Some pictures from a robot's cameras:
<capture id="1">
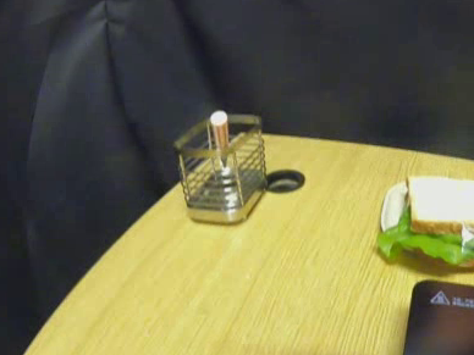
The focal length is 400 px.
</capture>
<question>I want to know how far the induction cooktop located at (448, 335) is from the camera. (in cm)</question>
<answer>20.7cm</answer>
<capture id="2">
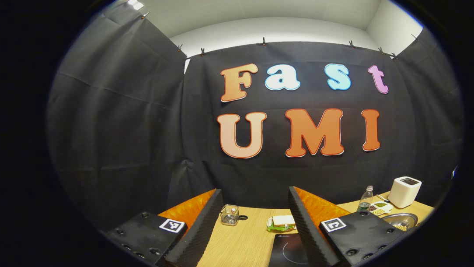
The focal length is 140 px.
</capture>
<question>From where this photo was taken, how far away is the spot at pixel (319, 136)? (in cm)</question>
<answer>70.6cm</answer>
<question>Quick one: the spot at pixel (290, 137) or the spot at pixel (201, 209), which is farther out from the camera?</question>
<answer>the spot at pixel (290, 137)</answer>
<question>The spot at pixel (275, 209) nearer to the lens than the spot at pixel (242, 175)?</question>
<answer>yes</answer>
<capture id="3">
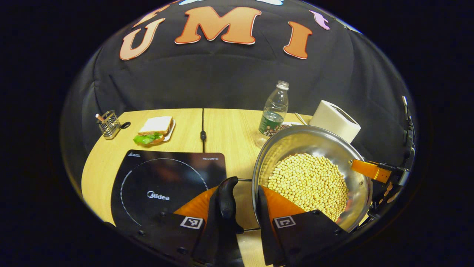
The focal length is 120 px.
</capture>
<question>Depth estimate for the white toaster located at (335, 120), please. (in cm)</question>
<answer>29.4cm</answer>
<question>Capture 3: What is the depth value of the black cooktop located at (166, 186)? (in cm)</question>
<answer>18.7cm</answer>
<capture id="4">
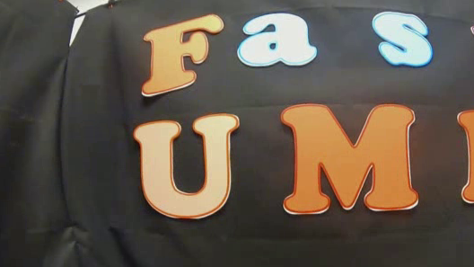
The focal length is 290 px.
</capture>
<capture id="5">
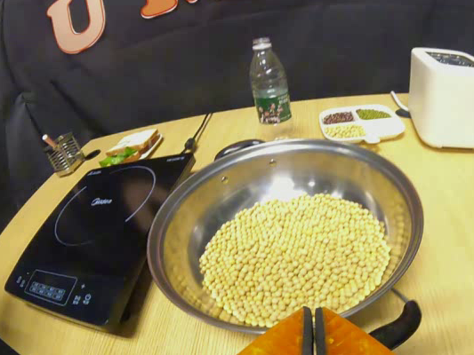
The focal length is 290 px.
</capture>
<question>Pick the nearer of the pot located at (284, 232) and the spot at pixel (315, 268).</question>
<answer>the spot at pixel (315, 268)</answer>
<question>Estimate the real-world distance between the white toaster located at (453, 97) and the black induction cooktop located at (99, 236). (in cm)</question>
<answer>53.8cm</answer>
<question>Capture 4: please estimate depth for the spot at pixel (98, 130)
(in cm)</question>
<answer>93.7cm</answer>
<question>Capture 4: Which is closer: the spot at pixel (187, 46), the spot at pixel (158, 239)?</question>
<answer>the spot at pixel (158, 239)</answer>
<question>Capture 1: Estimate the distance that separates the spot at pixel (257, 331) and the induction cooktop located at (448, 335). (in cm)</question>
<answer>15.6cm</answer>
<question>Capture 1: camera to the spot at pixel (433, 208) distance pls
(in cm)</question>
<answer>35.6cm</answer>
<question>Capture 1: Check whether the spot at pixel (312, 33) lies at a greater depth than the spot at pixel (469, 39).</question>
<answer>yes</answer>
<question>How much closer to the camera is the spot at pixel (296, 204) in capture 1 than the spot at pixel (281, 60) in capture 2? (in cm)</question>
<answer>41.5cm</answer>
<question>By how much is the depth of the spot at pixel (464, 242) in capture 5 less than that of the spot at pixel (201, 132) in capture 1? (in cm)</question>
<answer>24.1cm</answer>
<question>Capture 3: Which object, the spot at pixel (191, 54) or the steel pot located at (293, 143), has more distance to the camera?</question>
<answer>the spot at pixel (191, 54)</answer>
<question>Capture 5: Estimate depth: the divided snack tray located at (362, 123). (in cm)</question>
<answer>48.5cm</answer>
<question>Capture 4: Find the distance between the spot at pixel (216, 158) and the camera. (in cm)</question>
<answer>79.6cm</answer>
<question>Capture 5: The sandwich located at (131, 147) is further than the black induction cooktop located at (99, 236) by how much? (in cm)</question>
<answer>26.1cm</answer>
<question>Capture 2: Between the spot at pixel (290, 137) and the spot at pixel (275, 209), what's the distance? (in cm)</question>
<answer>51.4cm</answer>
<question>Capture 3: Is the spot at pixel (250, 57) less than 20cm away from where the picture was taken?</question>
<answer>no</answer>
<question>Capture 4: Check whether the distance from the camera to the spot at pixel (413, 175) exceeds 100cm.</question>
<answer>no</answer>
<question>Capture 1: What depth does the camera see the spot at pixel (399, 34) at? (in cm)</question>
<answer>52.2cm</answer>
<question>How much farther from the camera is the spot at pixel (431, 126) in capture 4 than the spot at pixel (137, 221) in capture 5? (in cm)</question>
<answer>33.5cm</answer>
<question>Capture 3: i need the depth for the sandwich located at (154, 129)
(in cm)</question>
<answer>32.9cm</answer>
